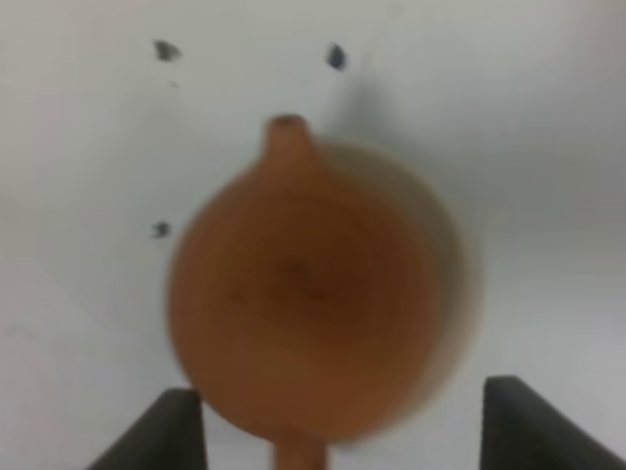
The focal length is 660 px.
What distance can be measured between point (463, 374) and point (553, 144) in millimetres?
89

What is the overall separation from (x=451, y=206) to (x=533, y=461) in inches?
6.05

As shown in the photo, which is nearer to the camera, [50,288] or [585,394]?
[585,394]

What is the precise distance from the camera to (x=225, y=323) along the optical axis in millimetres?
187

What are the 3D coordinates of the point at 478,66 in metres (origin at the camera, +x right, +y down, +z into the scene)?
(0.061, -0.062, 0.246)

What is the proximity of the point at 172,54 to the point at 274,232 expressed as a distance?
0.384ft

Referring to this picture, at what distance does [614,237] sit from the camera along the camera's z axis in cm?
23.2

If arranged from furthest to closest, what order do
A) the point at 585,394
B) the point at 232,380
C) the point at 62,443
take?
the point at 62,443 → the point at 585,394 → the point at 232,380

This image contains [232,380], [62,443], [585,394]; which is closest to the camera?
[232,380]

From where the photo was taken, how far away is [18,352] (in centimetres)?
27.0

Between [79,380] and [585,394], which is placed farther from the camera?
[79,380]

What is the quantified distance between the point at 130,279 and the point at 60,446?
7.2 cm

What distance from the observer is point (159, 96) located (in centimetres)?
26.6

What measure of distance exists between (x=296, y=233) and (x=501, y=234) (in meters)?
0.091

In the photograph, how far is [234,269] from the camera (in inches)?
7.38

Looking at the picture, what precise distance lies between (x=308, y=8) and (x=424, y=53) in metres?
0.049

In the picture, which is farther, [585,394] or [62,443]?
[62,443]

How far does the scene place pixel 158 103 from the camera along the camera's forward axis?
0.266 metres

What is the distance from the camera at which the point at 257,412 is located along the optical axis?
0.621ft

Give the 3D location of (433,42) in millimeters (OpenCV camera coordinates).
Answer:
(45, -72, 249)

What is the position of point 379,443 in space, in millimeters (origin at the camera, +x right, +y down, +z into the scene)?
(24, 76, 241)

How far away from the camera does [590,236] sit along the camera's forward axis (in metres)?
0.234

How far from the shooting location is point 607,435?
0.748 ft
